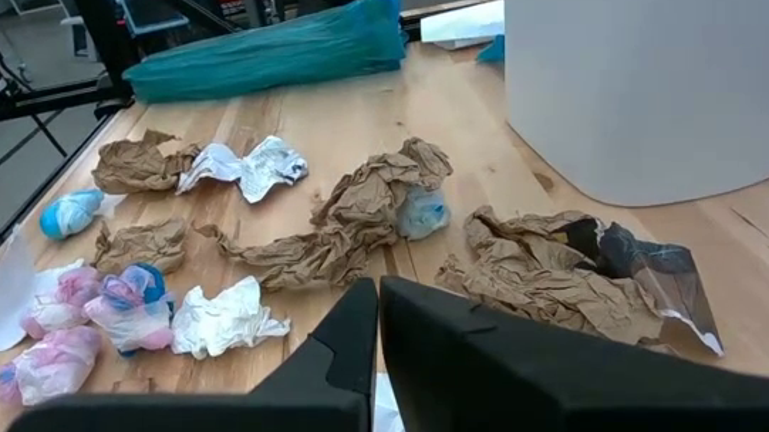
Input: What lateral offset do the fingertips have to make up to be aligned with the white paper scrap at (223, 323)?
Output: left: 3.0 in
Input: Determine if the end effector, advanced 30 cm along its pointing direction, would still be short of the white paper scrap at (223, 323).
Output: no
